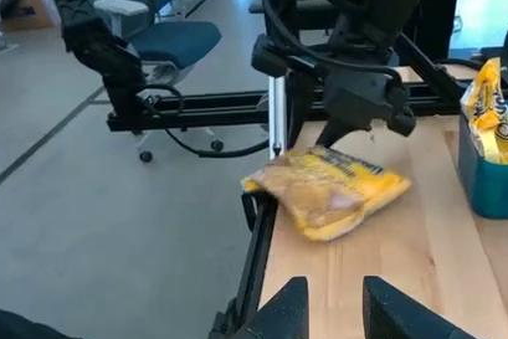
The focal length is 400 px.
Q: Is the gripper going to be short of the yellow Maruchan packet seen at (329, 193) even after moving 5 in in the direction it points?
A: Yes
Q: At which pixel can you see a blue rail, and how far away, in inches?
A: This photo doesn't show any blue rail.
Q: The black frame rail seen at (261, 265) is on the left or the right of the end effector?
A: Left
